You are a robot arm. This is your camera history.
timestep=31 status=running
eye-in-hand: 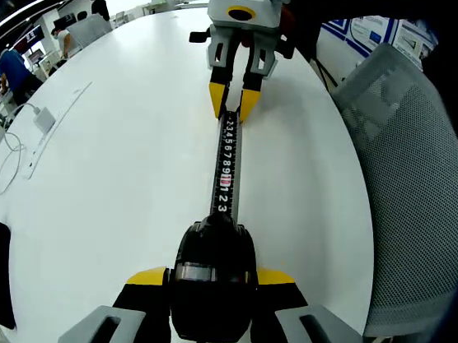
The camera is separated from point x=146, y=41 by 46.0 centimeters.
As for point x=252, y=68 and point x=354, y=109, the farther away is point x=354, y=109.
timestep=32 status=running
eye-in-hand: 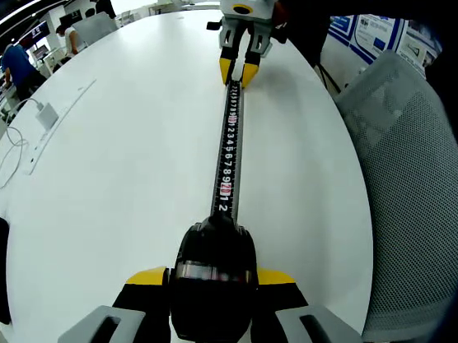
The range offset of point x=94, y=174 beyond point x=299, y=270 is 3.8 centimeters.
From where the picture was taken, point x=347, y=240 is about 16.1 centimeters away.
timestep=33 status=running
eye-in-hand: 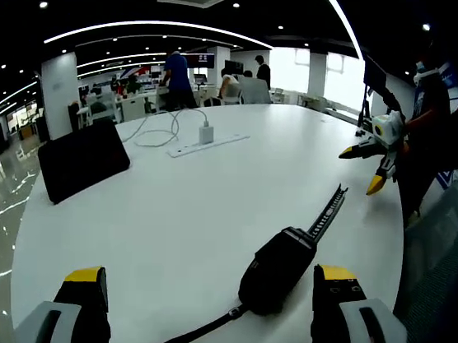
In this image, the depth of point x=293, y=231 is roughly 14.6 centimeters.
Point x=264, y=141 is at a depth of 59.9 centimeters.
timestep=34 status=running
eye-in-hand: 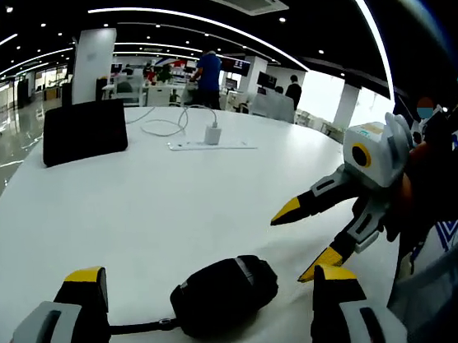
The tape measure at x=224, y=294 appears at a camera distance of 9.3 centimeters.
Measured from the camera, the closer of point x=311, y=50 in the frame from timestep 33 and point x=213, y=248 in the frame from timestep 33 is point x=213, y=248 in the frame from timestep 33.
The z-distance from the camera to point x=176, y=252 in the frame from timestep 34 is 19.1 centimeters.
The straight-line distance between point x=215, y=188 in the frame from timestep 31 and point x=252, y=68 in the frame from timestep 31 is 14.7 centimeters.
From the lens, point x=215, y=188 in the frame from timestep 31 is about 17.6 centimeters away.
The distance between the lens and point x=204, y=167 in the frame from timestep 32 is 19.6 centimeters.
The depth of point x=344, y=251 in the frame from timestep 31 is 15.3 centimeters.
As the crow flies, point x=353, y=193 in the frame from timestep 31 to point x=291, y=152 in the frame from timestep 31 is 10.5 centimeters.
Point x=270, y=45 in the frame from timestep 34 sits 414.7 centimeters from the camera.
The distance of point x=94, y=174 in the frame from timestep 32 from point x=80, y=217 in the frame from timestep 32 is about 6.2 centimeters.
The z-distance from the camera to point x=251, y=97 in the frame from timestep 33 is 164.7 centimeters.
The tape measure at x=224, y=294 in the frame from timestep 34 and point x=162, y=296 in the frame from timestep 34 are 9.3 centimeters apart.
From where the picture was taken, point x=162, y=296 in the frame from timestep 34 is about 13.7 centimeters away.
